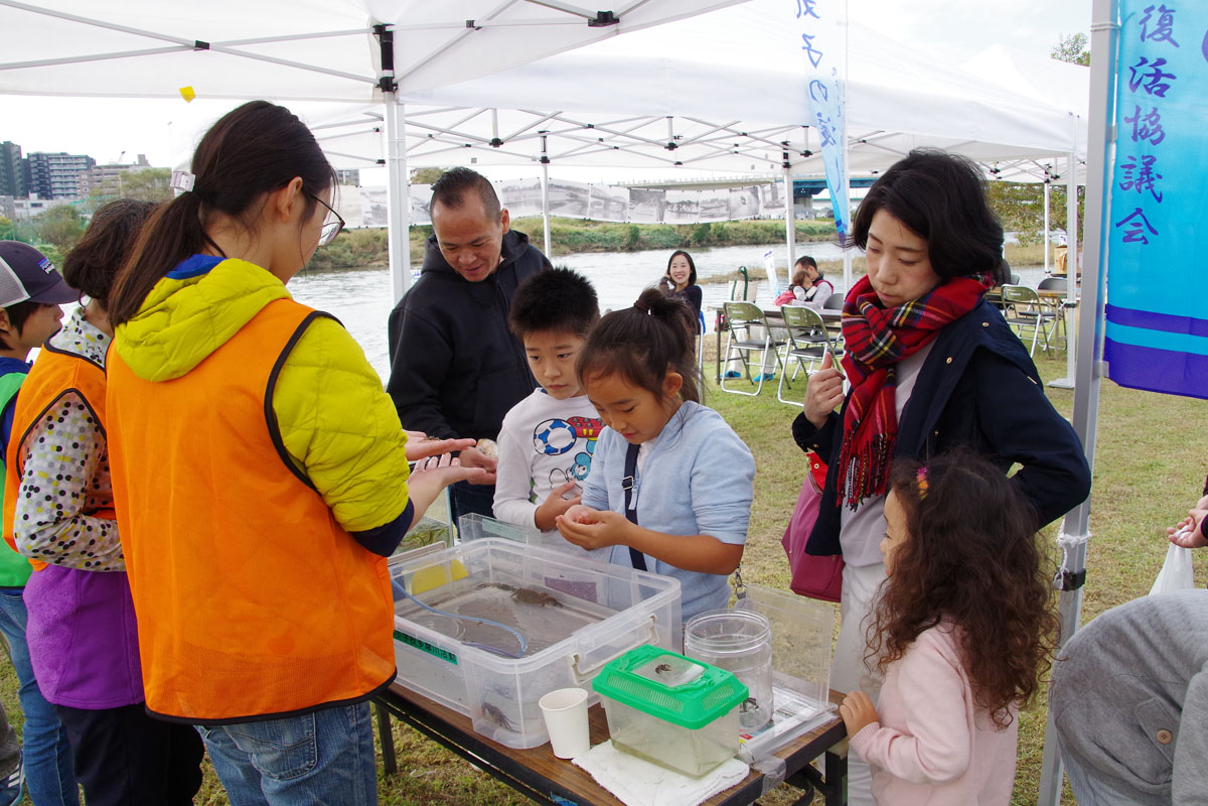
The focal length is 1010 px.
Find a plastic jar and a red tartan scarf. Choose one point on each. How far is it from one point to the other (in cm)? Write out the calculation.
Plastic jar: at (737, 655), depth ≈ 143.4 cm
Red tartan scarf: at (877, 371), depth ≈ 161.2 cm
Difference in the image plane ≈ 47.7 cm
Depth difference = 161.2 - 143.4 = 17.8 cm
Distance = √(difference in the image plane² + depth difference²) = √(47.7² + 17.8²) = 50.9 cm
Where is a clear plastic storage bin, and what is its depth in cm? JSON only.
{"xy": [518, 628], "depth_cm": 156.4}
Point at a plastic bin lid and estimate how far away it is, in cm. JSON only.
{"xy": [670, 686], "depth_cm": 125.2}
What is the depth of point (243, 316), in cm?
119.9
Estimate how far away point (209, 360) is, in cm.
119.9
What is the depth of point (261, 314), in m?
1.214
